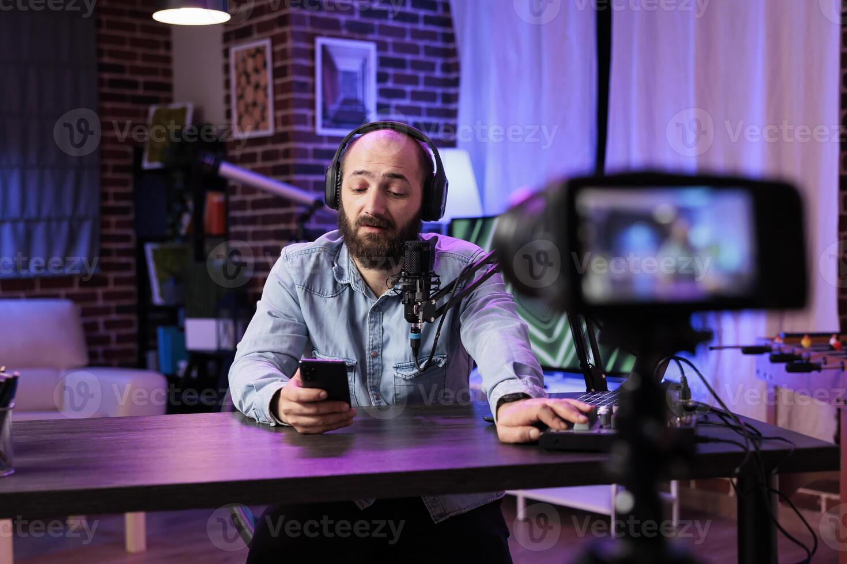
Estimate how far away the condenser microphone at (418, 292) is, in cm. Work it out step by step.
Edges: (404, 247), (417, 357)
True span parallel to the image plane: about 19.1 cm
Span in pixels = sqrt((417 - 404)^2 + (357 - 247)^2) = 111 px
Focal length: about 870 px
Distance from the camera = focal length * true span / span in pixels = 870 * 19.1 / 111 = 149.7 cm
